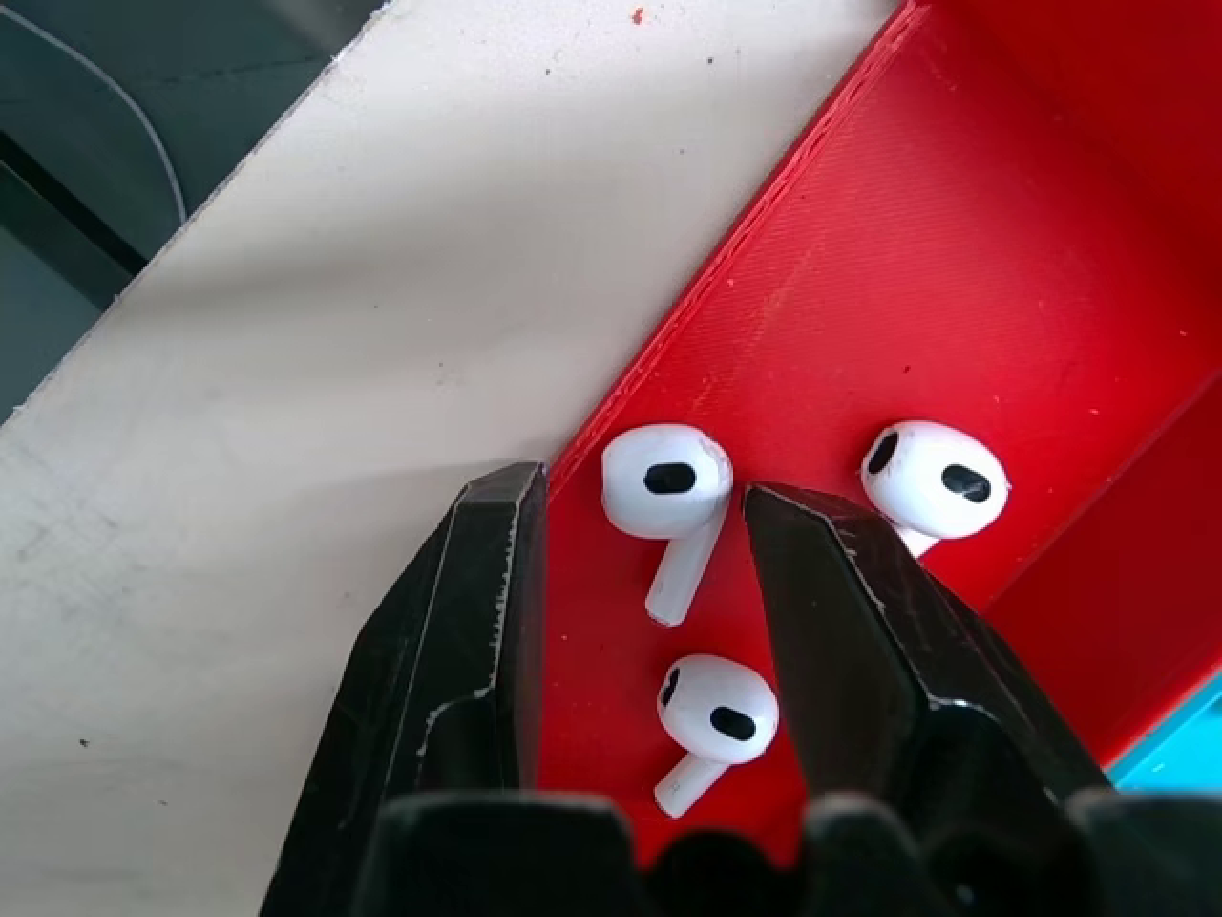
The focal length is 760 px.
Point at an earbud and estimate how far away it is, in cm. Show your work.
Position in the image: (669, 478)
Opposite edges: (613, 525), (720, 525)
Apparent span = 720 - 613 = 107 px
Actual span: about 1.5 cm
Depth = focal length * actual span / apparent span = 760 * 1.5 / 107 = 10.7 cm
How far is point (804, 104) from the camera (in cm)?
9.4
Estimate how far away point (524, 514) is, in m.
0.081
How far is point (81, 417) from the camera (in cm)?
9.9
